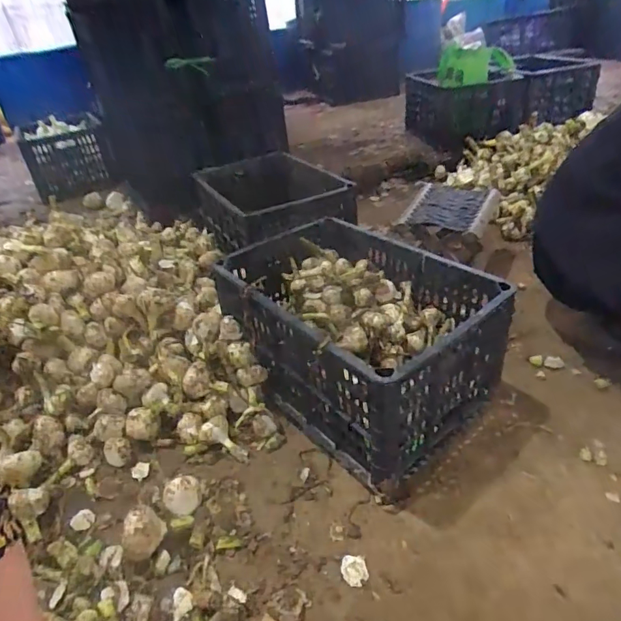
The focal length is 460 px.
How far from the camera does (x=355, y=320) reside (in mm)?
760

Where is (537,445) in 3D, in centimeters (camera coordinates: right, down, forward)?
(35.4, 21.1, 71.5)

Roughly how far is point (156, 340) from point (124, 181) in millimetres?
1141

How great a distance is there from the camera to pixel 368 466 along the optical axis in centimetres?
67.7

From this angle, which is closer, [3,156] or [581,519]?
[581,519]

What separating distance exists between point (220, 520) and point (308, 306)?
36.1 centimetres

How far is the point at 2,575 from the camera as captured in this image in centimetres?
34.5

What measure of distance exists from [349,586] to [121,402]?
1.547 feet

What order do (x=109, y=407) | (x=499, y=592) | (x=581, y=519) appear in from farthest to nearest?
(x=109, y=407), (x=581, y=519), (x=499, y=592)

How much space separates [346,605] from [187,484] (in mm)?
267

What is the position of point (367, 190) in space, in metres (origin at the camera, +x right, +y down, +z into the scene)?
(0.208, -0.438, 1.668)

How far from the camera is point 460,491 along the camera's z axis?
2.188 ft

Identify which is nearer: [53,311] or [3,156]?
[53,311]

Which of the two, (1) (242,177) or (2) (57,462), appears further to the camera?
(1) (242,177)

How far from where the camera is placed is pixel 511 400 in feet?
2.573

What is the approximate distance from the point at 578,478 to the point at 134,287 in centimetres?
84.4

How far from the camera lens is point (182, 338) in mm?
866

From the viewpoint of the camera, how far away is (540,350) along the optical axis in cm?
88.1

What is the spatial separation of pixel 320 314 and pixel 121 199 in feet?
2.946

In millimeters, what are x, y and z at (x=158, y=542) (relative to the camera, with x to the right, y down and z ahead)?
(-206, 315, 622)

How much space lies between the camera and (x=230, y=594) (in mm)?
573

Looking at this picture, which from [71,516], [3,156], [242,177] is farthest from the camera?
[3,156]

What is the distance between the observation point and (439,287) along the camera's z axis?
2.564ft
